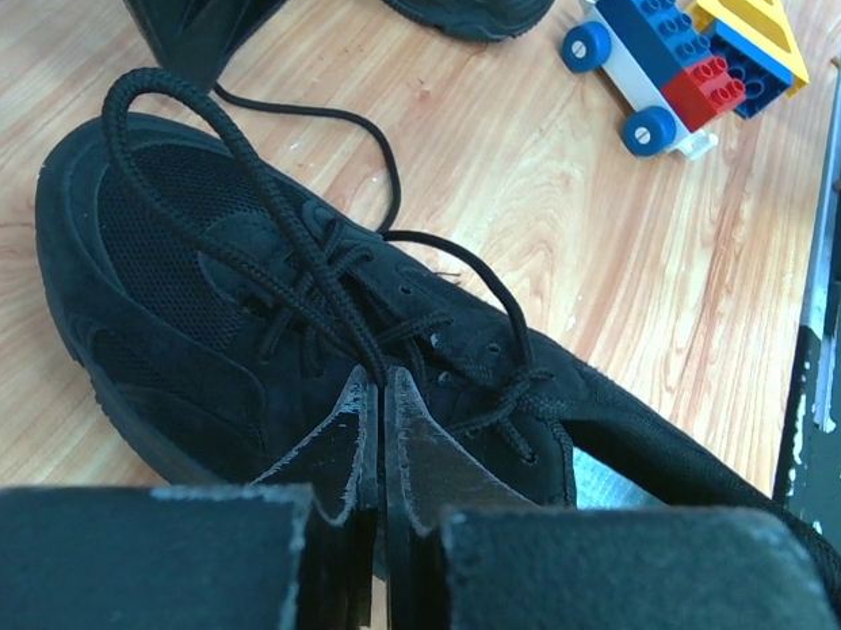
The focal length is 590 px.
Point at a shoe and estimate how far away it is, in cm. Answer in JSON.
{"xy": [484, 10], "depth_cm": 30.9}
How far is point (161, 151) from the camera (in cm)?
18.1
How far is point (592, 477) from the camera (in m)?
0.204
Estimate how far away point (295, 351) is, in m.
0.166
